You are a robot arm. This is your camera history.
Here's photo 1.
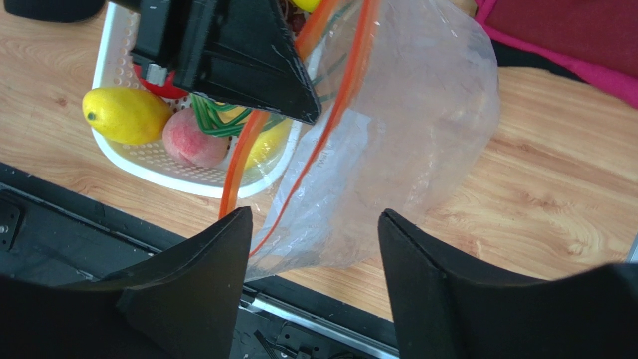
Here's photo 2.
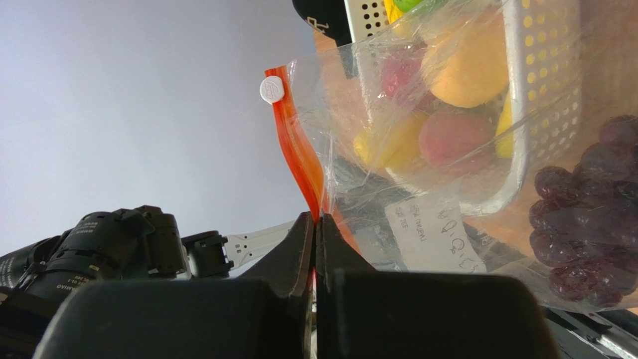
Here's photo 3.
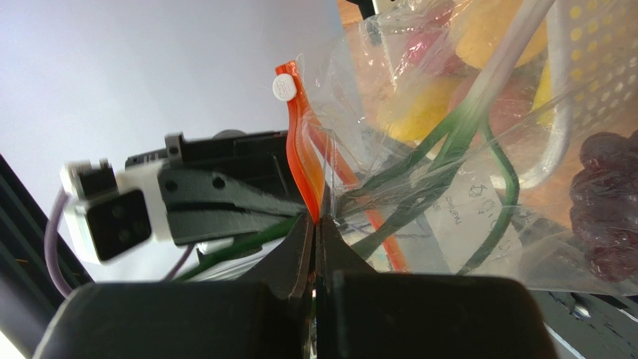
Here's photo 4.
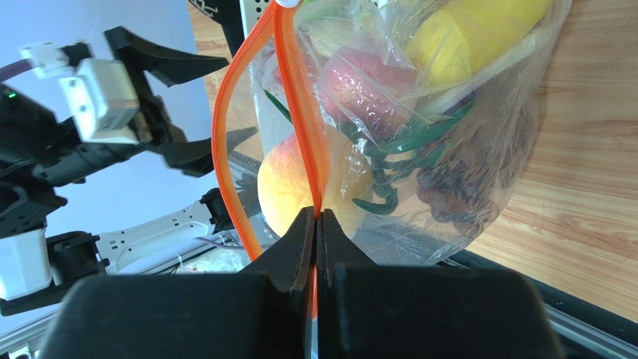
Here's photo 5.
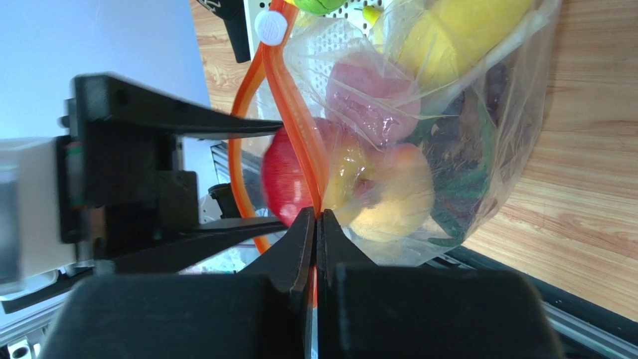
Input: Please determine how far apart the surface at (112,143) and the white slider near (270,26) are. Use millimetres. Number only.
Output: 97
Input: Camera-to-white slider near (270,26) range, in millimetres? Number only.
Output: 153
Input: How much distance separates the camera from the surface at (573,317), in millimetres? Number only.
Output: 319
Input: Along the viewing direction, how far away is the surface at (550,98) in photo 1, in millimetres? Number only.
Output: 374
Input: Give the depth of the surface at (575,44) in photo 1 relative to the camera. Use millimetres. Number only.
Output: 335
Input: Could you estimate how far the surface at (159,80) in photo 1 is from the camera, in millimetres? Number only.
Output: 143
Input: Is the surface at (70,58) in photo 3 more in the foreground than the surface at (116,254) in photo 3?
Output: No
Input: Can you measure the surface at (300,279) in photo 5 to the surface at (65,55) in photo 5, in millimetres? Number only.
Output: 857
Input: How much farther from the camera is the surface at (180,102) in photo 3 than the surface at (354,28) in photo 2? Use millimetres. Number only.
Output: 450
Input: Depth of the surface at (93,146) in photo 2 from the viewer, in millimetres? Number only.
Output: 816
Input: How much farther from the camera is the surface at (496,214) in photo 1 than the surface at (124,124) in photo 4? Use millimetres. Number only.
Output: 113
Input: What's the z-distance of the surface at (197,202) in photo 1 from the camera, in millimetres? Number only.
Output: 436
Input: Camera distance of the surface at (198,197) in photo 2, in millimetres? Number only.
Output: 925
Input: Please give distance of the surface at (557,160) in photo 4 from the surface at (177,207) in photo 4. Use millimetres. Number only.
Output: 915
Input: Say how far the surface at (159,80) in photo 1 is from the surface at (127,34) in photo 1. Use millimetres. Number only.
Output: 299
